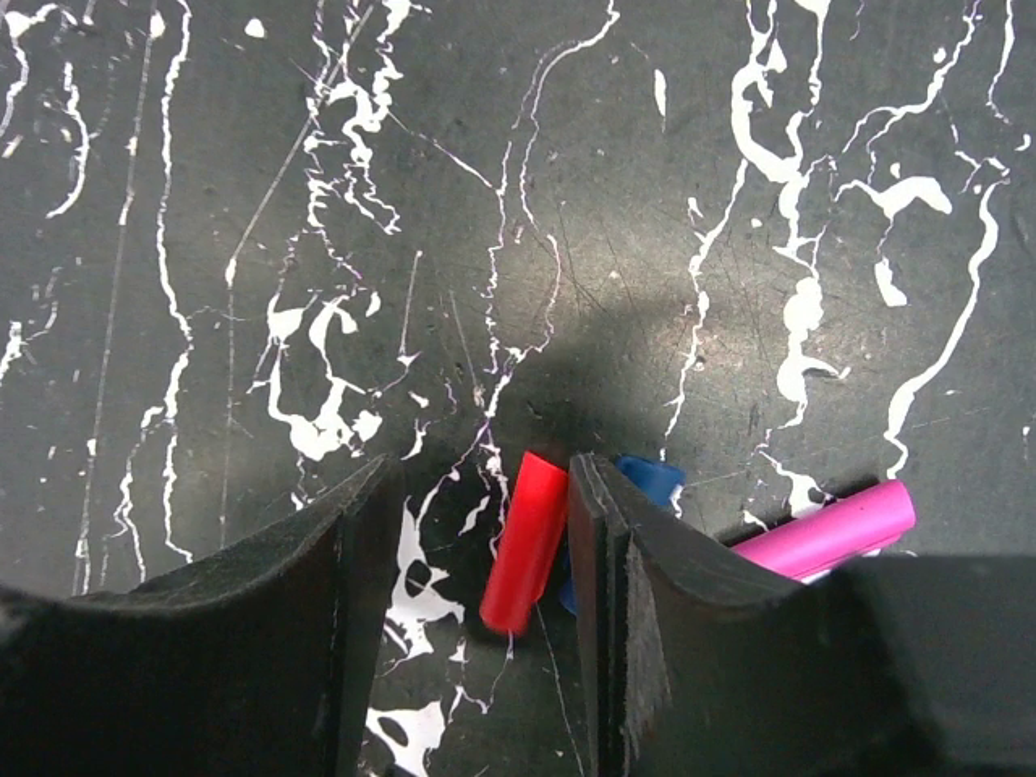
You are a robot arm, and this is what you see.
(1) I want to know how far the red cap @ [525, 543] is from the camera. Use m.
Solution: Roughly 0.149 meters
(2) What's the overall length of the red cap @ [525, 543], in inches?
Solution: Roughly 1.7 inches
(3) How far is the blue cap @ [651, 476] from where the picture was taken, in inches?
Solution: Roughly 5.8 inches
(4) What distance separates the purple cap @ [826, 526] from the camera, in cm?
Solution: Roughly 14.2 centimeters
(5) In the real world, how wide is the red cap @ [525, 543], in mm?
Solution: Roughly 13 millimeters
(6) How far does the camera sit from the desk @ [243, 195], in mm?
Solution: Roughly 162 millimeters
